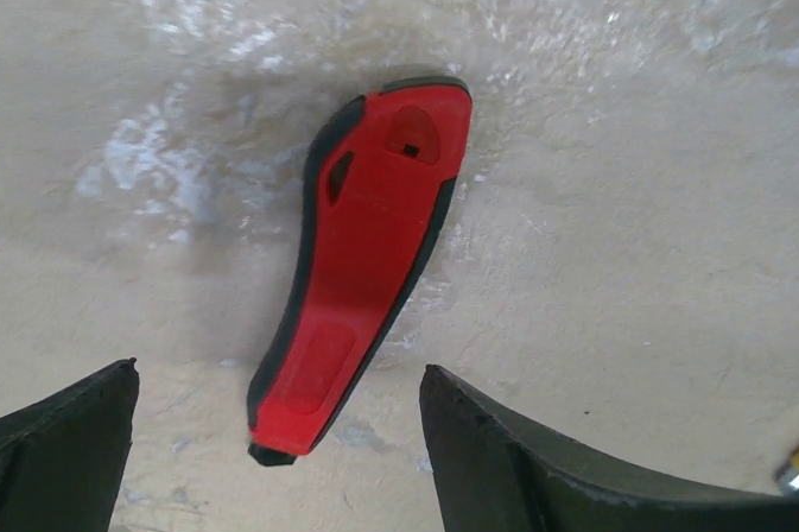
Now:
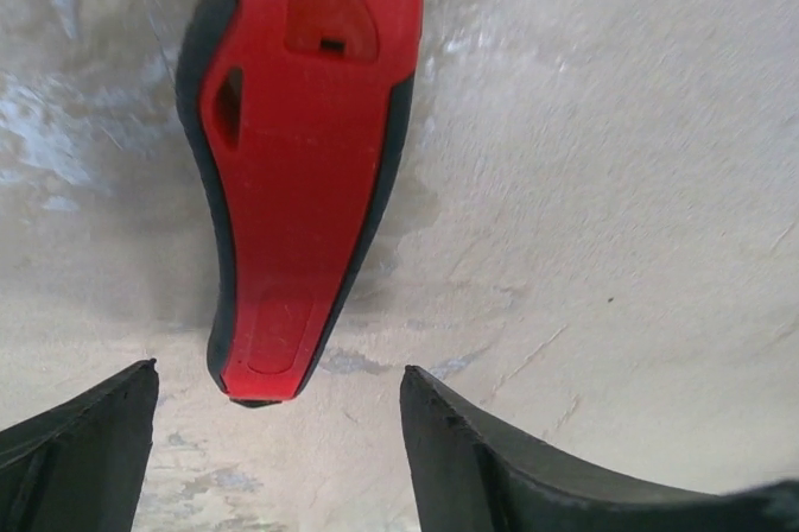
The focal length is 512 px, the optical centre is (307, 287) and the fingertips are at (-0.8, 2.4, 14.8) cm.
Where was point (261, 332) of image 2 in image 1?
[304, 366]
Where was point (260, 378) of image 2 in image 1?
[289, 417]
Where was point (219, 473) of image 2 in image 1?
out of view
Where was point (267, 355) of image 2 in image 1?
[302, 392]
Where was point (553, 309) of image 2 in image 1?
[539, 412]
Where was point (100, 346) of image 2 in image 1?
[157, 371]
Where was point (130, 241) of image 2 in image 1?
[219, 277]
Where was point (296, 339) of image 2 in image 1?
[330, 378]
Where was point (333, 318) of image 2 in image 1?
[364, 363]
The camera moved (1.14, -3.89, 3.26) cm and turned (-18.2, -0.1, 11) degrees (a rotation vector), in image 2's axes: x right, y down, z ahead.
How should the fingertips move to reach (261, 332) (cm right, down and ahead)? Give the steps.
Match in image 1: (304, 366)
Lens distortion: small
With the camera's turn undone = (304, 366) rotated by (18.2, 0.1, -11) degrees = (304, 202)
Disparity in y = 202 - 332 = -130 px
Pixels from centre = 202 - 287 = -85 px
Depth = (focal length * move down - pixels from centre * move ahead) / disparity = (512 * (-3.89) - (-85) * 3.26) / (-130) = (-1991.68 - (-277.1)) / (-130) = -1714.58 / (-130) = 13.2 cm
Right of the camera = (x - centre x) * depth / focal length = (261 - 307) * 13.2 / 512 = -1.2 cm
Down from the camera = (y - centre y) * depth / focal length = (332 - 287) * 13.2 / 512 = 1.2 cm
From the fingertips = (right, down, depth) - fingertips = (-1.2, 1.2, 13.2) - (-0.8, 2.4, 14.8) = (-0.4, -1.2, -1.6) cm
Between the fingers? no
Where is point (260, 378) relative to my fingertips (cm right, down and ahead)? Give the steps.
Match in image 1: (289, 417)
Lens distortion: small
With the camera's turn undone = (289, 417) rotated by (18.2, 0.1, -11) degrees = (299, 254)
Disparity in y = 254 - 378 = -124 px
Pixels from centre = 254 - 287 = -33 px
Depth = (focal length * move down - pixels from centre * move ahead) / disparity = (512 * (-3.89) - (-33) * 3.26) / (-124) = (-1991.68 - (-107.58)) / (-124) = -1884.1 / (-124) = 15.2 cm
Right of the camera = (x - centre x) * depth / focal length = (260 - 307) * 15.2 / 512 = -1.4 cm
Down from the camera = (y - centre y) * depth / focal length = (378 - 287) * 15.2 / 512 = 2.7 cm
From the fingertips = (right, down, depth) - fingertips = (-1.4, 2.7, 15.2) - (-0.8, 2.4, 14.8) = (-0.6, 0.3, 0.4) cm
Between the fingers? yes
